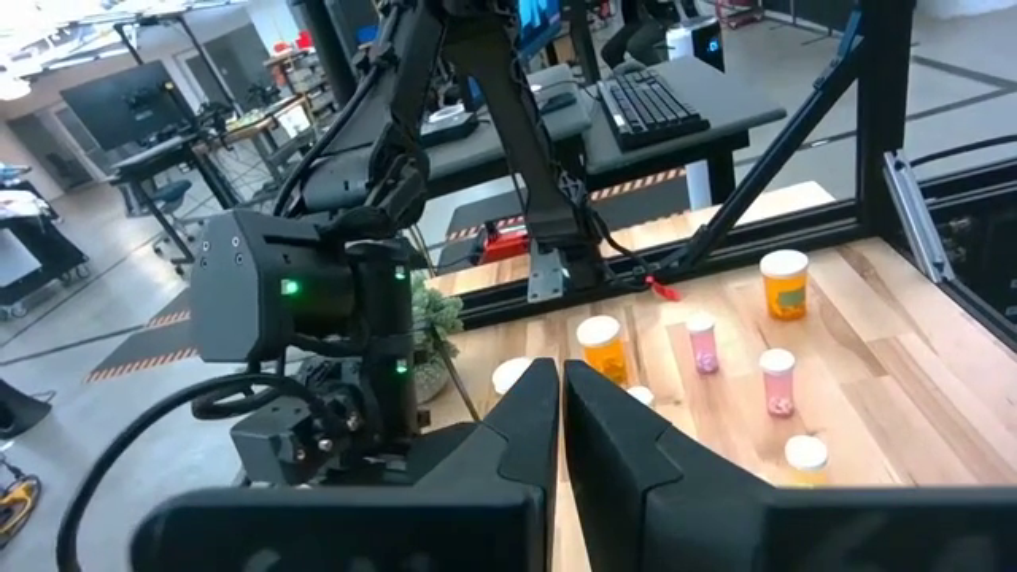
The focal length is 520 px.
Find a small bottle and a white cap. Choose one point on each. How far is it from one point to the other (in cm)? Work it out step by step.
Small bottle: pixel (701, 324), depth ~ 50.5 cm
White cap: pixel (785, 262), depth ~ 53.0 cm
Gap across the image ~ 11.5 cm
Depth gap = 53.0 - 50.5 = 2.5 cm
Total distance = sqrt(gap across the image**2 + depth gap**2) = sqrt(11.5**2 + 2.5**2) = 11.8 cm
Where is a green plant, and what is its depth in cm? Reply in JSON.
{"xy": [436, 307], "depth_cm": 60.3}
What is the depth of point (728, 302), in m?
0.604
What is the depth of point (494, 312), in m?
0.719
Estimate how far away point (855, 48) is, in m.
0.504
